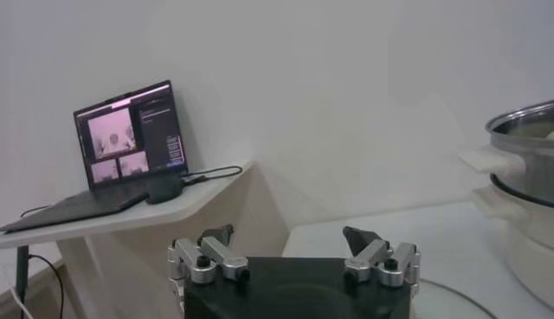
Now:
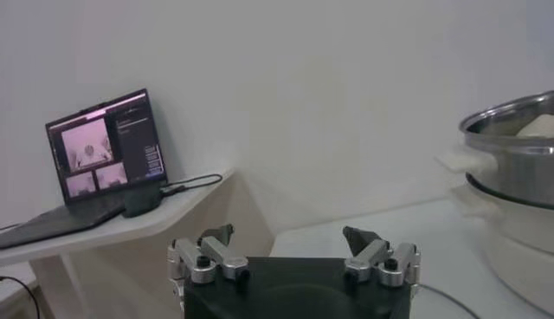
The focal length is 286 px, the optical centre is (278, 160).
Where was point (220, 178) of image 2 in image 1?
[240, 169]
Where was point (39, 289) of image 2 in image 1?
[64, 268]
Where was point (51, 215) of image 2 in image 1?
[76, 199]
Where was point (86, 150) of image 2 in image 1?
[110, 138]
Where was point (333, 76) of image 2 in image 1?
[355, 72]
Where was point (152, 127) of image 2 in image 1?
[174, 118]
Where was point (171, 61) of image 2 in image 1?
[195, 54]
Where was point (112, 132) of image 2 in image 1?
[136, 121]
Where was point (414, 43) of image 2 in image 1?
[440, 41]
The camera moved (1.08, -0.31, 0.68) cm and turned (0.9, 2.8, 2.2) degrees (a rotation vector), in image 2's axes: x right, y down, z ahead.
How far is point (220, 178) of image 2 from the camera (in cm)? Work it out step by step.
In image 1: (240, 169)
Lens distortion: small
Without the rotation = (240, 169) rotated by (-0.9, -2.8, -2.2) degrees = (226, 175)
Shift in x = 226 - 220 = 6 px, too small to triangulate
Depth ≈ 59.9 cm
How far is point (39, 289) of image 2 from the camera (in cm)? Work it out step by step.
In image 1: (64, 268)
Lens distortion: small
Without the rotation = (64, 268) rotated by (-0.9, -2.8, -2.2) degrees = (45, 286)
Shift in x = 45 - 39 = 6 px, too small to triangulate
Depth ≈ 96.6 cm
